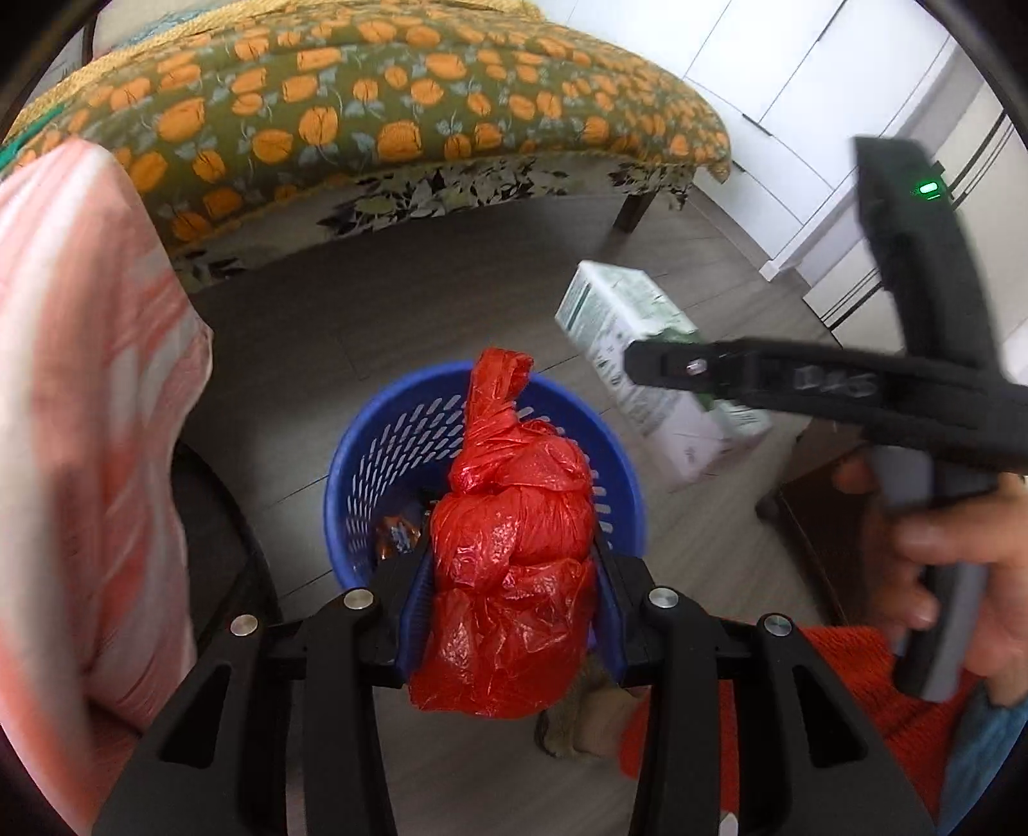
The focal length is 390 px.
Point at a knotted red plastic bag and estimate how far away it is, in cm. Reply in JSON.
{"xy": [514, 566], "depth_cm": 9.5}
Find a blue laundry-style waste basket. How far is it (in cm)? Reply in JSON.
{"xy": [360, 463], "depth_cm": 30.3}
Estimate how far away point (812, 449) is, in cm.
67.9
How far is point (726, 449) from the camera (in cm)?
13.5
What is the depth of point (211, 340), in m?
0.33
